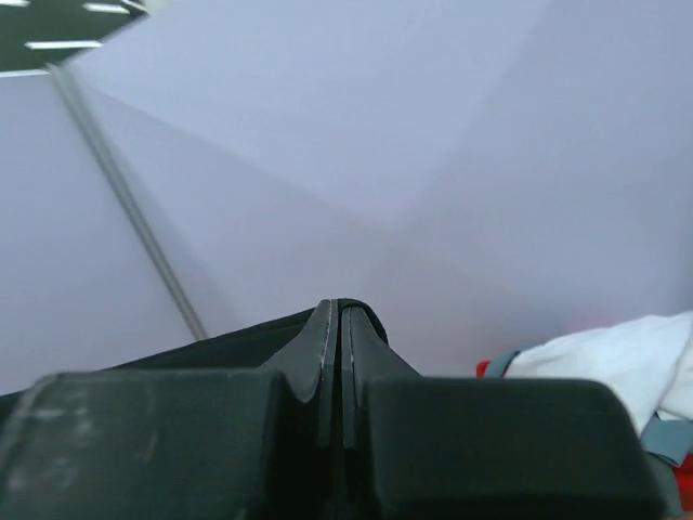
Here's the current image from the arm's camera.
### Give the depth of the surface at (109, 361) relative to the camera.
roughly 95.1 cm

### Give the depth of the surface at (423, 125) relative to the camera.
roughly 73.6 cm

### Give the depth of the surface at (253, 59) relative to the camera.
roughly 78.3 cm

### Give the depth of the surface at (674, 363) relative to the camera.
roughly 62.1 cm

